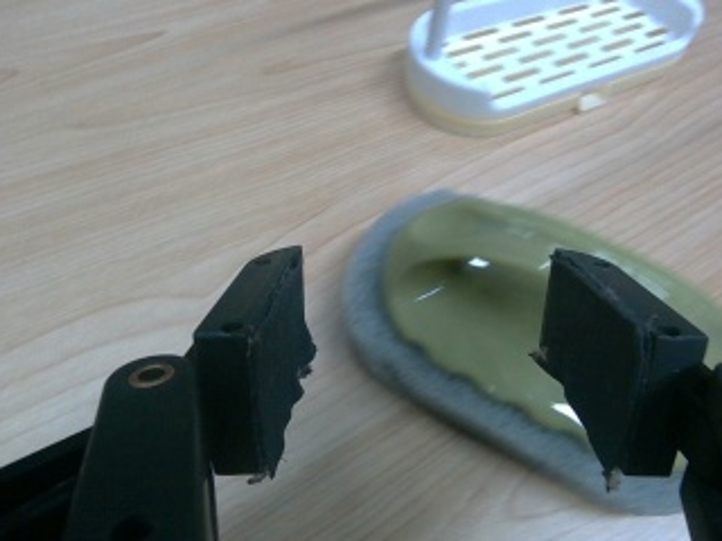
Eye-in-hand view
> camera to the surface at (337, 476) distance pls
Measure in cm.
about 15.5 centimeters
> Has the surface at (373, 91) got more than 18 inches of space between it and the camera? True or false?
false
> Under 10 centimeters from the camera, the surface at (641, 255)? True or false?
false
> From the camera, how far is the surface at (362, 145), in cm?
about 22.9 centimeters
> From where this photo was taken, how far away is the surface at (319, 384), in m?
about 0.170 meters
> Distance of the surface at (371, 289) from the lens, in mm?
about 163 millimeters
